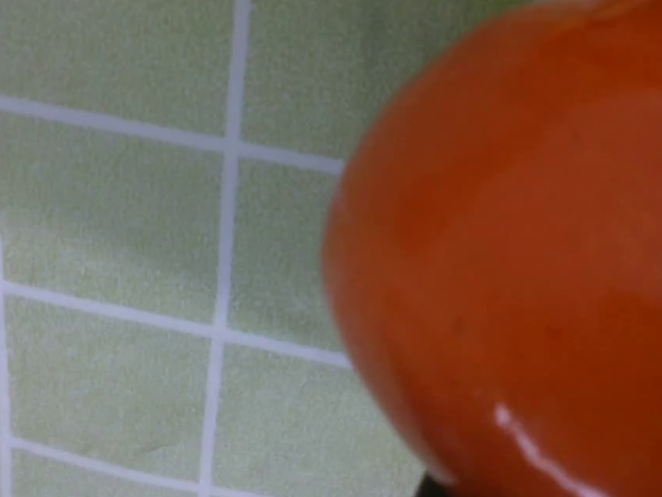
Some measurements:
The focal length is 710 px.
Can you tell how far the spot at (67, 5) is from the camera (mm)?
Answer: 132 mm from the camera.
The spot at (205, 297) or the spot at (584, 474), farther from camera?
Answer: Probably the spot at (205, 297).
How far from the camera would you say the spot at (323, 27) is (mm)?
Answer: That's 126 mm.
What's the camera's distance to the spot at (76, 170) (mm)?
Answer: I'd estimate 142 mm.
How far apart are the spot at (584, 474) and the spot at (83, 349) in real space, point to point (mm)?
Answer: Around 118 mm, point to point.
